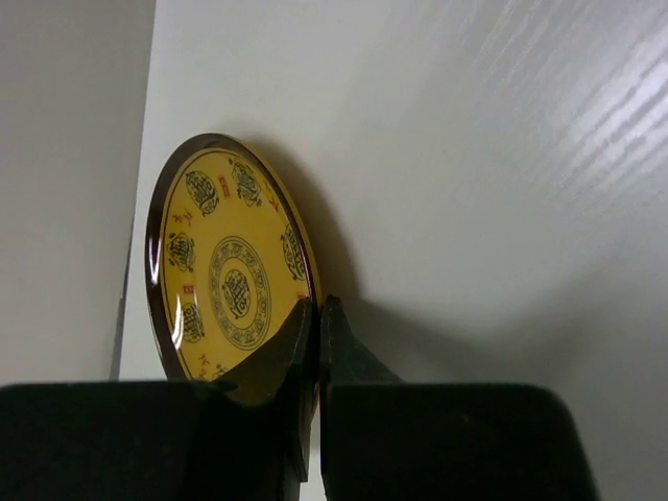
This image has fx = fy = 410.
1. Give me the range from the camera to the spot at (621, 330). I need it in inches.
Roughly 3.6 inches
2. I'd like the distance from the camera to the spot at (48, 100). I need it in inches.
Roughly 11.3 inches
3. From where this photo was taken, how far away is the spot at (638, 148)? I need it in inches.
Roughly 3.2 inches
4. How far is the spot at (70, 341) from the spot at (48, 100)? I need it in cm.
Roughly 37.0 centimeters
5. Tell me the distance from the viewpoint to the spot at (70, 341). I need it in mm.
Roughly 540 millimeters
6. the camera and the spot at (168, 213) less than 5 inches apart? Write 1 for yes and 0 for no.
0
